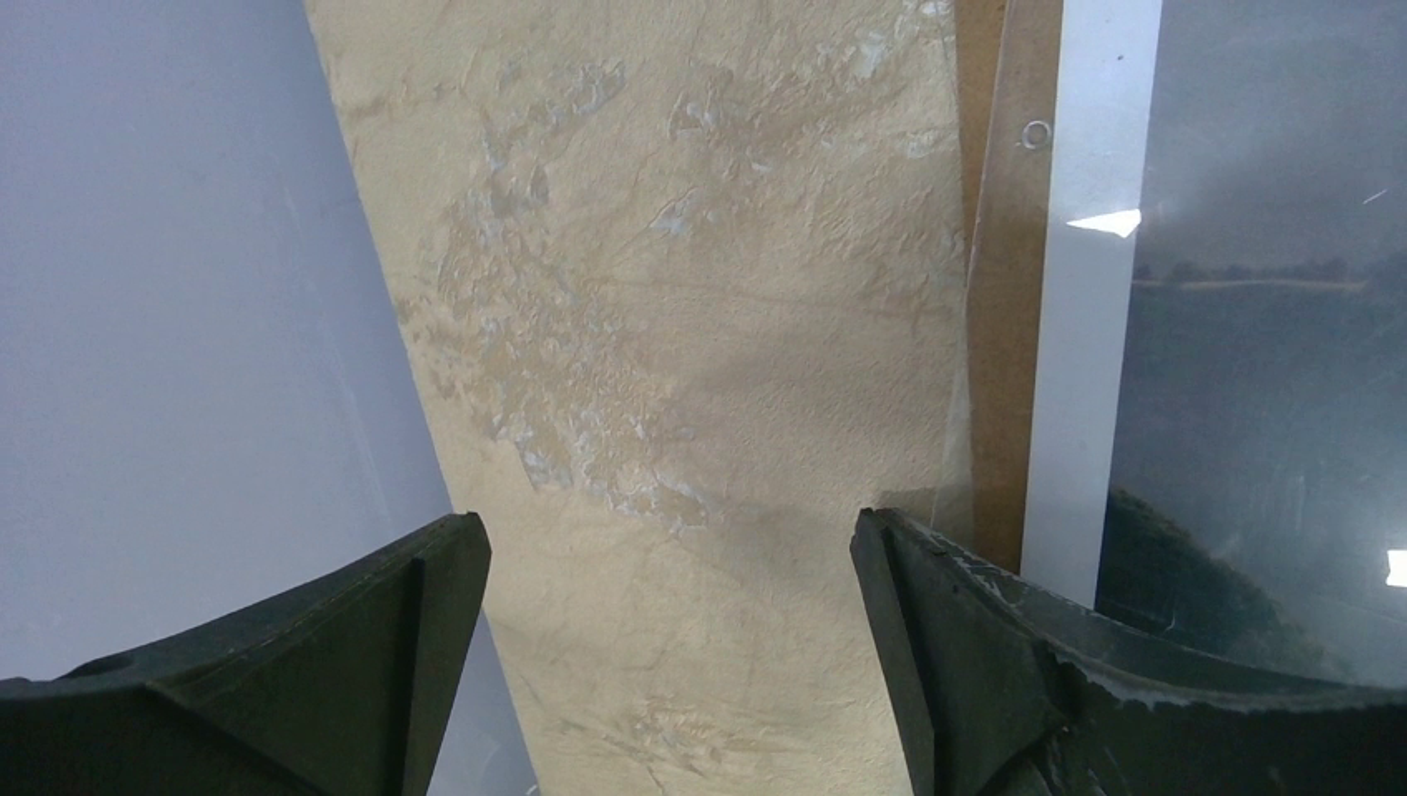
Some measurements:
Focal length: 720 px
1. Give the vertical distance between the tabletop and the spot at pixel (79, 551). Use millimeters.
It's 94 mm up.
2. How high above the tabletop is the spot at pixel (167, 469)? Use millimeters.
It's 67 mm up.
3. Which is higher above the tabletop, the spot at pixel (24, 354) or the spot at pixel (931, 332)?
It's the spot at pixel (24, 354).
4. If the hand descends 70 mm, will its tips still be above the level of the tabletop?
No.
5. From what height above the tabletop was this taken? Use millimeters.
The camera is at 127 mm.
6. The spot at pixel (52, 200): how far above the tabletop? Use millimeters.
It's 69 mm up.
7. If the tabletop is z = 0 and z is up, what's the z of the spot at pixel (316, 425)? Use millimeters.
Its height is 18 mm.
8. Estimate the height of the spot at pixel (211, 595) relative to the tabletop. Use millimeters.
It's 68 mm up.
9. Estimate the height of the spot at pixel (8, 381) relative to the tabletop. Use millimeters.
It's 93 mm up.
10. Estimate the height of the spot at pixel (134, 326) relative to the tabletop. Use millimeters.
Its height is 61 mm.
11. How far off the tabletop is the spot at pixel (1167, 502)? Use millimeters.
Its height is 0 mm.
